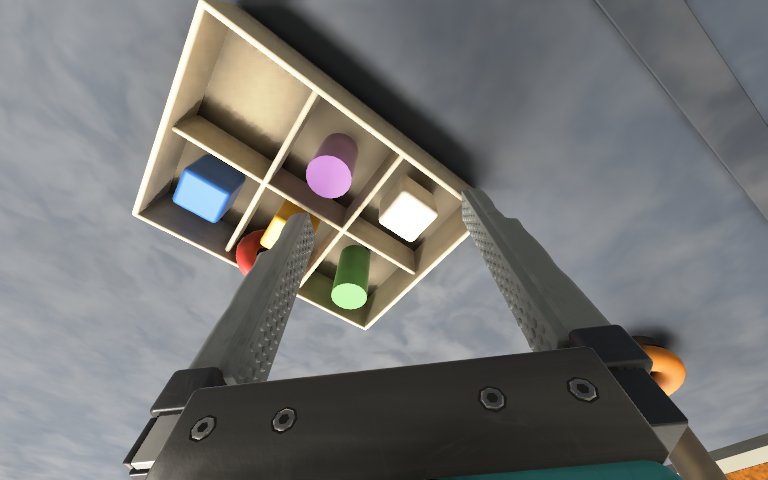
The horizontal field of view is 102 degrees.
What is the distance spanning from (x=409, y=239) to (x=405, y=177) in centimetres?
3.7

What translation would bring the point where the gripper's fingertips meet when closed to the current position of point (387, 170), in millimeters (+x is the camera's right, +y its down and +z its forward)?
(1, -23, -6)

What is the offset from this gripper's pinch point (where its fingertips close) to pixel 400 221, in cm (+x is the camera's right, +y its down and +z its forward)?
(0.8, 0.3, 0.9)

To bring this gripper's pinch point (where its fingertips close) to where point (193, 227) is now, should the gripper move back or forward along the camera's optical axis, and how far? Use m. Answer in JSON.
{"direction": "forward", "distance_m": 0.023}

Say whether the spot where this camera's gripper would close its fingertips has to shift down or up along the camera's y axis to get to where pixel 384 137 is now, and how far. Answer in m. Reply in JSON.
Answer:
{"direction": "up", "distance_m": 0.035}

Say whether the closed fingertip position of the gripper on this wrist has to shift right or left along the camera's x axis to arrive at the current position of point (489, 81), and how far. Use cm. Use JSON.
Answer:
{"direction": "right", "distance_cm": 5.4}

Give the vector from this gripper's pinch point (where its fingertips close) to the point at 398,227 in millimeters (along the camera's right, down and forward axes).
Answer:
(7, 6, 11)

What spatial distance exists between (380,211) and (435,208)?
0.032 metres

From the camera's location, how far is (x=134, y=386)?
33.0cm

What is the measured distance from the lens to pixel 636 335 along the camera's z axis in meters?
0.269

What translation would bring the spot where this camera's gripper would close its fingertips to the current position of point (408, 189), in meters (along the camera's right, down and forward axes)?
(0.012, -0.014, 0.002)

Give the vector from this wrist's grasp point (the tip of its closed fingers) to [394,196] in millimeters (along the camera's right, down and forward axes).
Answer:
(5, -11, 7)

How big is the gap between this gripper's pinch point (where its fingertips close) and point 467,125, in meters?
0.068

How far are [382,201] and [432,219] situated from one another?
0.034 m

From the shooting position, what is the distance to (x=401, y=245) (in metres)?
0.213

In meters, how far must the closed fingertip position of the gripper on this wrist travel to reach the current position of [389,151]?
0.040

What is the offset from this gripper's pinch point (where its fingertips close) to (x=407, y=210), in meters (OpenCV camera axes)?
(0.012, -0.003, 0.005)

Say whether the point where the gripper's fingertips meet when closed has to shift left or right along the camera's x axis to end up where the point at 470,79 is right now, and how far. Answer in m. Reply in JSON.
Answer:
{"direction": "right", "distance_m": 0.044}

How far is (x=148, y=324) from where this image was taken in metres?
0.274

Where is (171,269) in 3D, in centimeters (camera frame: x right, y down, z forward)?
(-16.2, 2.3, 23.7)
